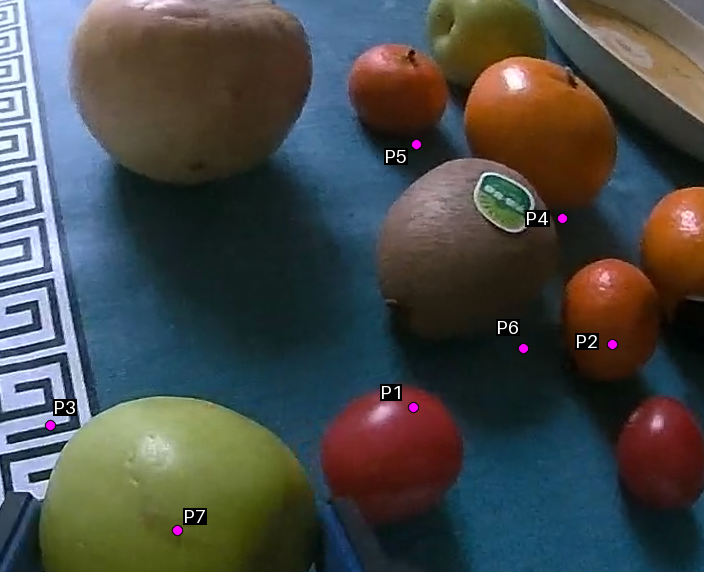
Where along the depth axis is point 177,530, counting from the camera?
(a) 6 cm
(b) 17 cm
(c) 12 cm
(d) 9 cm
d
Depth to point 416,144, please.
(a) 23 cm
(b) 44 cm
a
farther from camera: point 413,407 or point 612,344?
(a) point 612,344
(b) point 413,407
a
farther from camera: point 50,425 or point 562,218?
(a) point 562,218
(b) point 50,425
a
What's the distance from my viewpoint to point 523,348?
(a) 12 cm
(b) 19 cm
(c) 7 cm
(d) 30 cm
b
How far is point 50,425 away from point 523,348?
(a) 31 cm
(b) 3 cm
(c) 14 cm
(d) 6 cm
c
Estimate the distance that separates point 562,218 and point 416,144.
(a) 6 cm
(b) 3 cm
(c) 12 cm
a
